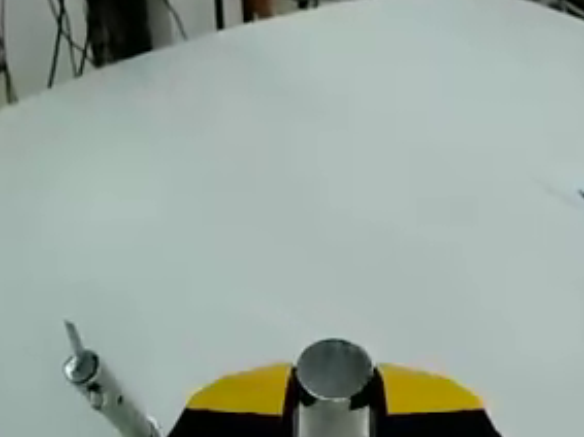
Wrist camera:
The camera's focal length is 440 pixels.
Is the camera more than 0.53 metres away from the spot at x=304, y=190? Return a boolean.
False
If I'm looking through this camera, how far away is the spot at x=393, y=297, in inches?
Approximately 8.5 inches.
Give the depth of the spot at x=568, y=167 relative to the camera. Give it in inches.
Approximately 11.5 inches.
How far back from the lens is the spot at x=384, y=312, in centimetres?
Approximately 21.1 centimetres.
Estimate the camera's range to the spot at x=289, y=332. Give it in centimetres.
Approximately 20.4 centimetres.
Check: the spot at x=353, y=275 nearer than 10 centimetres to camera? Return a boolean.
False
